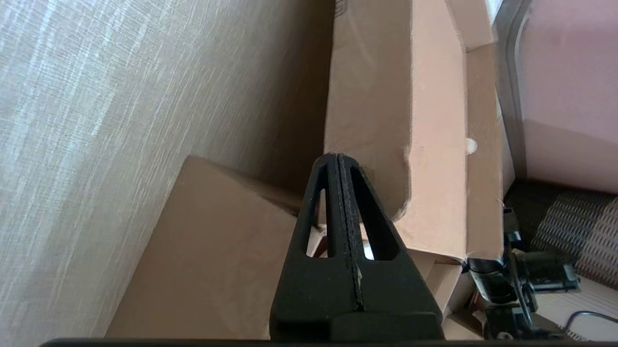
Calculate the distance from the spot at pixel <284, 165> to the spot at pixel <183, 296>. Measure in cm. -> 17.0 cm
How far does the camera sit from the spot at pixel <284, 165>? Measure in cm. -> 33.8 cm
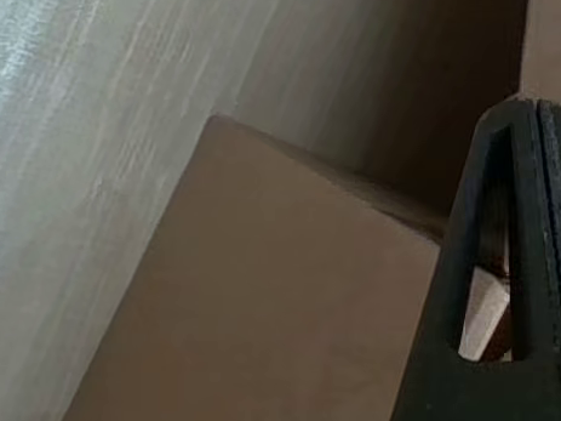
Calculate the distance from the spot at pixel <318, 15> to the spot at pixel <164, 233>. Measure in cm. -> 10.3 cm
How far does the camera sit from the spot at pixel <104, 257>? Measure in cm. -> 29.0 cm
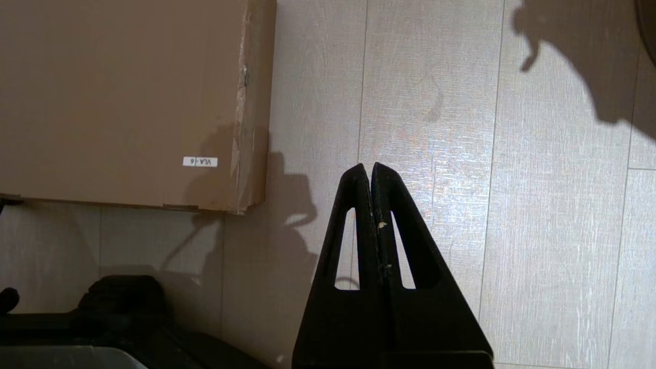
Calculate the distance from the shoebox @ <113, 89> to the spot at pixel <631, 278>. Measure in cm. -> 80.0 cm
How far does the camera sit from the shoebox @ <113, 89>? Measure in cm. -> 44.7 cm
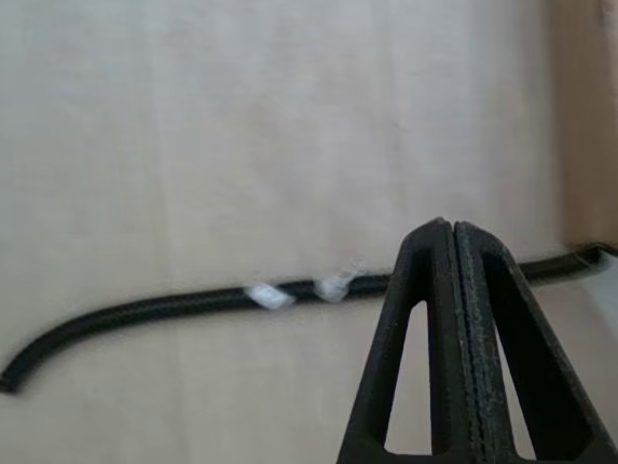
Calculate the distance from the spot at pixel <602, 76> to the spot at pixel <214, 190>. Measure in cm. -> 33.1 cm
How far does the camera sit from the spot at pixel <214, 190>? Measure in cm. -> 62.8 cm
